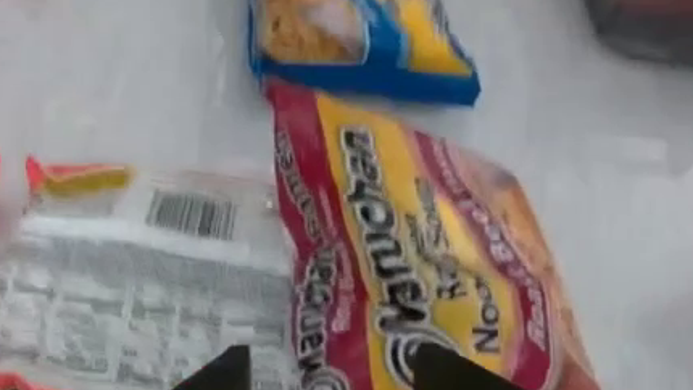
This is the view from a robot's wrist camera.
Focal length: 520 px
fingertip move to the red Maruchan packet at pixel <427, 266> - Right 3.2 cm, up 0.5 cm and forward 4.6 cm
